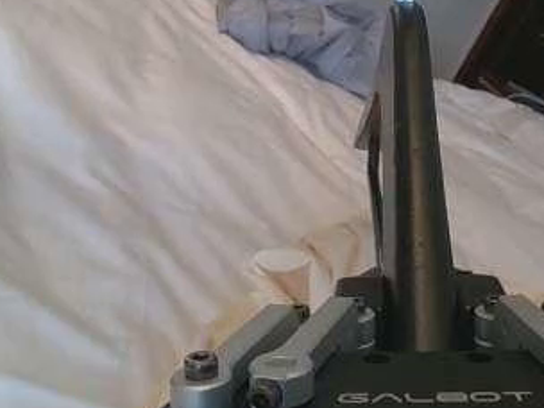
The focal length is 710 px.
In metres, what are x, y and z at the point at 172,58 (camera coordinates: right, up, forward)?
(-0.110, 0.165, 0.806)

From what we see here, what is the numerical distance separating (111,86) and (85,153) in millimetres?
134

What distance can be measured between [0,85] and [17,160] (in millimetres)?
104

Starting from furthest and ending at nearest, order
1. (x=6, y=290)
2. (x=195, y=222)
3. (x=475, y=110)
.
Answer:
(x=475, y=110)
(x=195, y=222)
(x=6, y=290)

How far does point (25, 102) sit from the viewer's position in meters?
0.552

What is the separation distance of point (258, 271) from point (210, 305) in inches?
1.39

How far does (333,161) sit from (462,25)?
3.213 m

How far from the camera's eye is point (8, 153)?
48.3cm

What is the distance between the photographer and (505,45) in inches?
145.23

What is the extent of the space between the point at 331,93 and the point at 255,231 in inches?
22.58

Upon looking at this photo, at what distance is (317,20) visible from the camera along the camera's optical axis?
1100mm

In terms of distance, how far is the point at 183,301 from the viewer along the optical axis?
1.416 ft

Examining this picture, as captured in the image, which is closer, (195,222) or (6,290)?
(6,290)

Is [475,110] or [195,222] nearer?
[195,222]

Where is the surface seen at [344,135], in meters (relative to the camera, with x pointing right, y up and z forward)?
(0.092, 0.086, 0.873)

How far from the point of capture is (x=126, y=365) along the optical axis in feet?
1.189

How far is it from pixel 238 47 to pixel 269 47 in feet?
0.237

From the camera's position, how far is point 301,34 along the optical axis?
1078 mm

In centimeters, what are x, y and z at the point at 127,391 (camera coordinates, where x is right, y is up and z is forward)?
(-6.4, -8.5, 34.6)

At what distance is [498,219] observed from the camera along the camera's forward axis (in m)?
0.879

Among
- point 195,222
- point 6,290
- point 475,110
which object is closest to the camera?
point 6,290

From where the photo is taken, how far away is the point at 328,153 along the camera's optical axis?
31.61 inches
